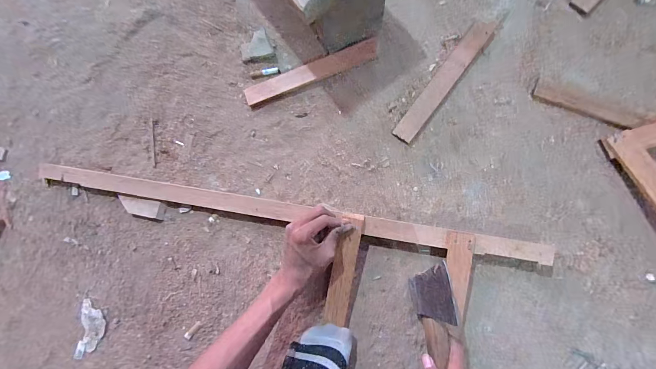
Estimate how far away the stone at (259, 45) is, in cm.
57.2
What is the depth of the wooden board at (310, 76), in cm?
55.9
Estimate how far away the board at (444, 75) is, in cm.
52.9
